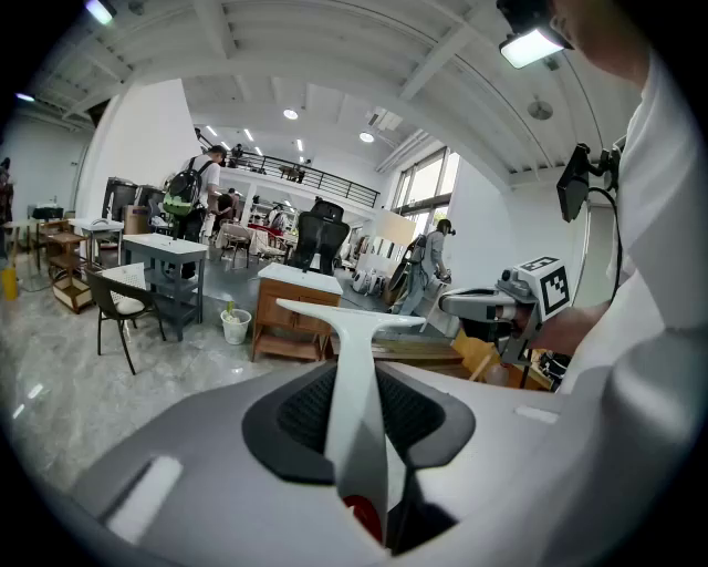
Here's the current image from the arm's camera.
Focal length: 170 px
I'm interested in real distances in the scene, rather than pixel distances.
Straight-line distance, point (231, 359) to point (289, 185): 21 feet.
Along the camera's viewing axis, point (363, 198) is 21 feet out.
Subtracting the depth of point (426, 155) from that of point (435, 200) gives -2 feet.
